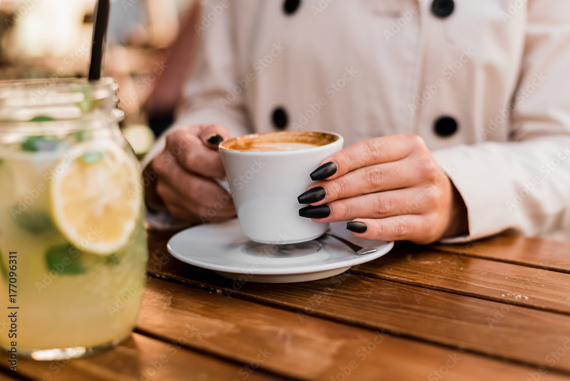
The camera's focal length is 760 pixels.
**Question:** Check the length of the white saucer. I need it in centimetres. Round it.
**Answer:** I make the white saucer about 15 centimetres.

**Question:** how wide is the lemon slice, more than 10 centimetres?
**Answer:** nope

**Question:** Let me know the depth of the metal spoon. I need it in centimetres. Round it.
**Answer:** The metal spoon sits about 54 centimetres away.

